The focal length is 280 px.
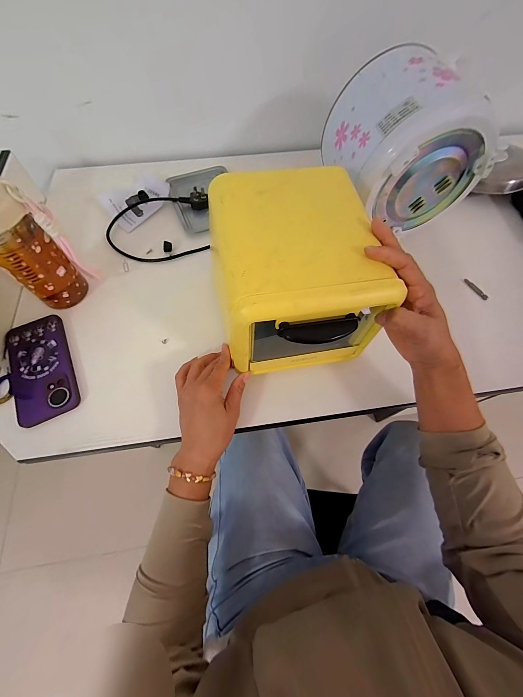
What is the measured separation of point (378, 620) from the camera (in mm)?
249

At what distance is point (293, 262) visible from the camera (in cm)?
28.3

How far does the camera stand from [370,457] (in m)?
0.72

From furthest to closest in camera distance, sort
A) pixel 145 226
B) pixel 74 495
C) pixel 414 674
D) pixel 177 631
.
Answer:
1. pixel 74 495
2. pixel 145 226
3. pixel 177 631
4. pixel 414 674

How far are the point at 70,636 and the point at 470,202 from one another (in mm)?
1779

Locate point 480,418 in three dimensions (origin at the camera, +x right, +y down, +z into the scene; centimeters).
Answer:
(23.9, 7.7, 30.9)

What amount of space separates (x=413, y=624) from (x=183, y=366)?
0.35m

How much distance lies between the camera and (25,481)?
1.08 m

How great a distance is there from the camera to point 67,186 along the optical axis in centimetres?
59.7

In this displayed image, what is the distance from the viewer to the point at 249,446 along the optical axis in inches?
22.85

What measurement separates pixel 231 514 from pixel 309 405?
0.960 feet

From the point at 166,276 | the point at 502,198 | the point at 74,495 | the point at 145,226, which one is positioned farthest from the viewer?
the point at 74,495

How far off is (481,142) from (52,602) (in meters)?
1.71

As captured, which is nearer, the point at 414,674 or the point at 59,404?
the point at 414,674

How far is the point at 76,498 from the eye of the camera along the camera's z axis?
45.85 inches

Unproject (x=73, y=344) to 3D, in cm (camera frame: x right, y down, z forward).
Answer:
(-28.5, -0.6, 43.0)

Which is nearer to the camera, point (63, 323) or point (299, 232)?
point (299, 232)

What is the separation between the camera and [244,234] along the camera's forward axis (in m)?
0.29

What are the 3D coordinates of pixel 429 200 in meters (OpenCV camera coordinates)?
(0.273, -0.239, 0.458)

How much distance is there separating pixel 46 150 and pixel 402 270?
727 millimetres

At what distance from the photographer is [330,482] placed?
3.421 feet

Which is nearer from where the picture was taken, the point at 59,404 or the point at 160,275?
the point at 59,404

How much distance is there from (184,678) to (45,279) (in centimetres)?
48.4
